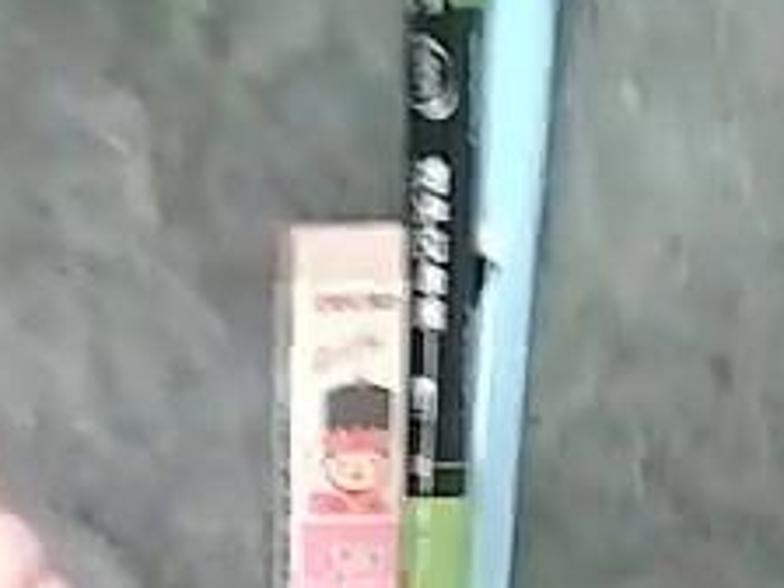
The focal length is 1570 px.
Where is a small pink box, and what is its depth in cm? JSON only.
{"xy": [341, 285], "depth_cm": 21.8}
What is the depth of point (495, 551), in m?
0.229
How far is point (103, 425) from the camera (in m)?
0.229
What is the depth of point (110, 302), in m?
0.228
